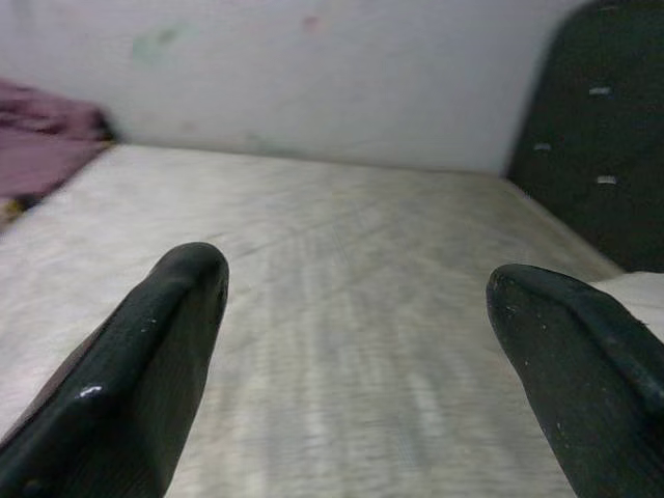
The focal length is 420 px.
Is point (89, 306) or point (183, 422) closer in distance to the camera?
point (183, 422)

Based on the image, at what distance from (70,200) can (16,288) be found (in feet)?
1.027

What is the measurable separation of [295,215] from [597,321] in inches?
36.27

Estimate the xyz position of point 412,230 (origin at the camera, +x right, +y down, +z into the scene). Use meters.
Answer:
(0.182, -0.040, 0.991)

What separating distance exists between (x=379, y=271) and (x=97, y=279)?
499mm

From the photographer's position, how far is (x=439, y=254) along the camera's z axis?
91.1 cm

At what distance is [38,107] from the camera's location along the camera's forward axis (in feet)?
3.620

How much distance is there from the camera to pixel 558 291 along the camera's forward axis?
0.267 feet

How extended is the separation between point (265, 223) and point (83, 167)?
0.516 meters

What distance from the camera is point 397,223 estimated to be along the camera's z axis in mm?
1013

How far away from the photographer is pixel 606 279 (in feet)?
2.987

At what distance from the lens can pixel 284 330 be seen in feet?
2.124

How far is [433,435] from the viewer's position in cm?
52.0

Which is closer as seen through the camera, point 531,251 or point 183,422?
point 183,422

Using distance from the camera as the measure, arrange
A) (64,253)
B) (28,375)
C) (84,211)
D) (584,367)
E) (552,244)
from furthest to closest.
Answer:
(552,244)
(84,211)
(64,253)
(28,375)
(584,367)

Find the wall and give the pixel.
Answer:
[310, 72]

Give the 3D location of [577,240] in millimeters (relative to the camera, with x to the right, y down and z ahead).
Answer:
(611, -20, 1054)

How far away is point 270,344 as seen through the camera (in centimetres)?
61.6
